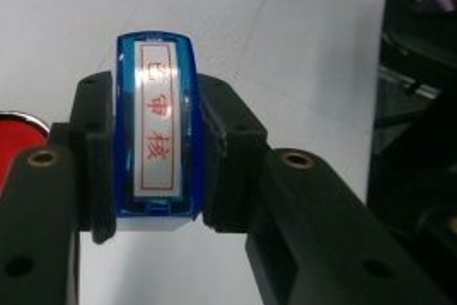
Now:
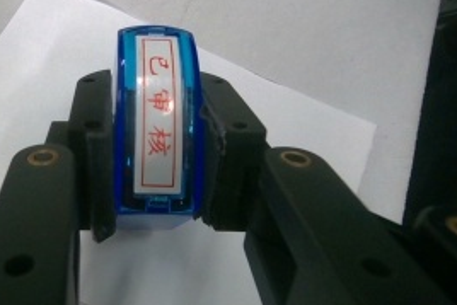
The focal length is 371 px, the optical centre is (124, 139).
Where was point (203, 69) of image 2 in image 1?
hidden
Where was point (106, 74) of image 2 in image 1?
on the gripper
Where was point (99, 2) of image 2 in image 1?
hidden
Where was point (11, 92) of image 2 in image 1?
hidden
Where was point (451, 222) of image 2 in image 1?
on the gripper
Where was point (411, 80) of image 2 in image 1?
hidden
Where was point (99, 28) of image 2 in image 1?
hidden
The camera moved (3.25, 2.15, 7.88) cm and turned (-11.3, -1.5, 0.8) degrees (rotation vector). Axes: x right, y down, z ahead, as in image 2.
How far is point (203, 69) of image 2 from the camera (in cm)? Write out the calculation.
Match in image 1: hidden, so can't triangulate
Estimated depth ≈ 14.8 cm
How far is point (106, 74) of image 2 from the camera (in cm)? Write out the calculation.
Match in image 1: it moves with the camera, so can't triangulate
Estimated depth ≈ 11.0 cm
